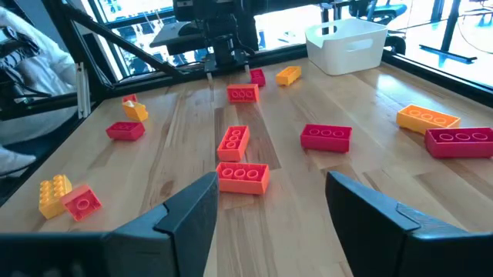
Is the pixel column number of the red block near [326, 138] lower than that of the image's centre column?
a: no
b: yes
a
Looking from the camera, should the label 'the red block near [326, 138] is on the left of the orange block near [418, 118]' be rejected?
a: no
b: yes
a
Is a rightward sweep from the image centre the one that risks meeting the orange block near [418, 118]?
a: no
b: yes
b
